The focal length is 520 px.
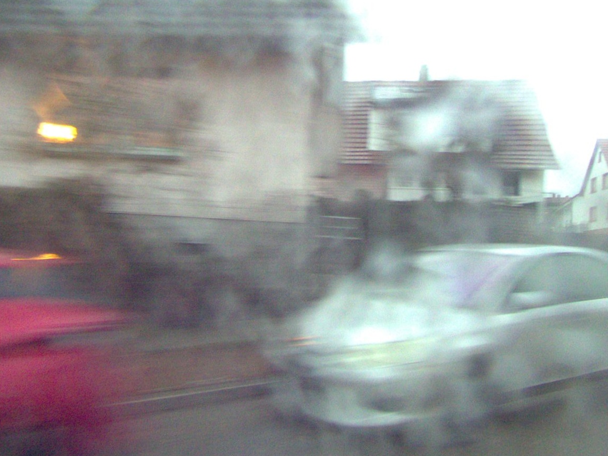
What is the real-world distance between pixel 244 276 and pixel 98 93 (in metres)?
2.88

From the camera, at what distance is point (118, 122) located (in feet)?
17.3

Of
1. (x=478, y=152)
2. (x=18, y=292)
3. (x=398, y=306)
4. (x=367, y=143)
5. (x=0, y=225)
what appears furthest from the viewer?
(x=367, y=143)

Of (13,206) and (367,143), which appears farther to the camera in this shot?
(367,143)

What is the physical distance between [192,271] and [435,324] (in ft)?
11.5

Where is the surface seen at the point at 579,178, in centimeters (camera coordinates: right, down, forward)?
(2683, -471, 5296)

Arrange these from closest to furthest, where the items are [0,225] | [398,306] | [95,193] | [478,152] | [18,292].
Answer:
[18,292], [398,306], [0,225], [95,193], [478,152]

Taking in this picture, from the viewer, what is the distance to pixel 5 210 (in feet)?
17.4

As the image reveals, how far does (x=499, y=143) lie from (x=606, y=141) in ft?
143

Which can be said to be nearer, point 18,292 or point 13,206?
point 18,292

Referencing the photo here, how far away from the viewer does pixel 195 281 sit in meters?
6.45

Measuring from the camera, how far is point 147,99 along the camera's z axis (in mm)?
6071

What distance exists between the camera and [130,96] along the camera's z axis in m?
5.55

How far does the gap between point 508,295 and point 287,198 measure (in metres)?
4.01

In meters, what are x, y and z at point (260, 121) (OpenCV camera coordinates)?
(-0.69, -1.57, 7.91)

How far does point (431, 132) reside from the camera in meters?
13.2

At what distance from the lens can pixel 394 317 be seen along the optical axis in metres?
4.05

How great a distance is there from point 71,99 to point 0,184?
6.49 feet

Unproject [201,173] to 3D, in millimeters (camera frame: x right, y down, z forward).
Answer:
(-1579, -805, 7829)

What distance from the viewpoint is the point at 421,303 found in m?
4.20

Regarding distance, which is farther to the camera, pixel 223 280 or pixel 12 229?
pixel 223 280

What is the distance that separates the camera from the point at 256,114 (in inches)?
311

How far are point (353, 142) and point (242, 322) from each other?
18367 mm
